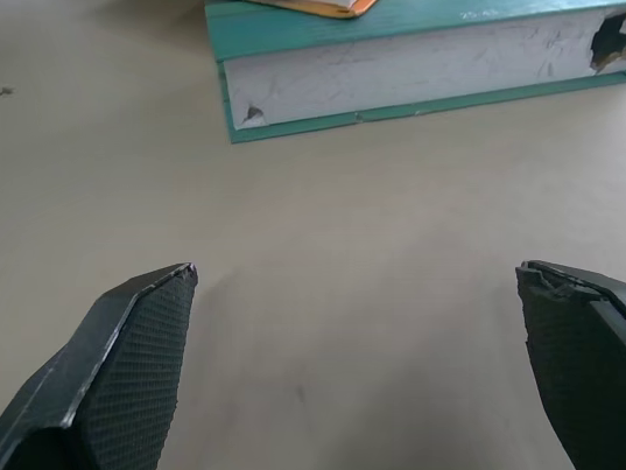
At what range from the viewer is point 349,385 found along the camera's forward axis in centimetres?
10.0

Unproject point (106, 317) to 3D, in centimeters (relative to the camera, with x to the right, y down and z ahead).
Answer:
(-3.1, 1.3, 6.9)

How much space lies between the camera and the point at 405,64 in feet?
0.508

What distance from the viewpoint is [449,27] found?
0.480ft

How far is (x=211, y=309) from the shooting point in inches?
4.46

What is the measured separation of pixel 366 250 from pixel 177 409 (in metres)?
0.061

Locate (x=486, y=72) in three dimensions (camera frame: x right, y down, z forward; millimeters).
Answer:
(62, -58, 163)

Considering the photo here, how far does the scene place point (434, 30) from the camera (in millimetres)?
146

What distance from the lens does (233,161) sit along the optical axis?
15.5cm

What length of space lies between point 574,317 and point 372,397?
0.141ft

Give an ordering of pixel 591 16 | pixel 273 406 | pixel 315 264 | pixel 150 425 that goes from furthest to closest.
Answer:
pixel 591 16, pixel 315 264, pixel 273 406, pixel 150 425

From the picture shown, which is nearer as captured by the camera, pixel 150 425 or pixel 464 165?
pixel 150 425

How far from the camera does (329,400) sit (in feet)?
0.323

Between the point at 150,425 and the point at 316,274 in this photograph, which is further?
the point at 316,274

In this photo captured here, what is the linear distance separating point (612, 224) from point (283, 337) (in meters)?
0.097

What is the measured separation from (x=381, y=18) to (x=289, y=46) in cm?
3.4

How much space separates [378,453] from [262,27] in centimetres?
12.9

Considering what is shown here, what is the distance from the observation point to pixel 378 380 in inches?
3.95

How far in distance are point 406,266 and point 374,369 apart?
3.0cm

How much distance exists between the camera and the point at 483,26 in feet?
0.493

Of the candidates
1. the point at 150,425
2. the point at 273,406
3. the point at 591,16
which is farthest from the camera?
the point at 591,16

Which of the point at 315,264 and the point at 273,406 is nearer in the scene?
the point at 273,406

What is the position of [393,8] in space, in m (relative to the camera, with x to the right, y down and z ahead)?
(0.027, -0.077, 0.155)
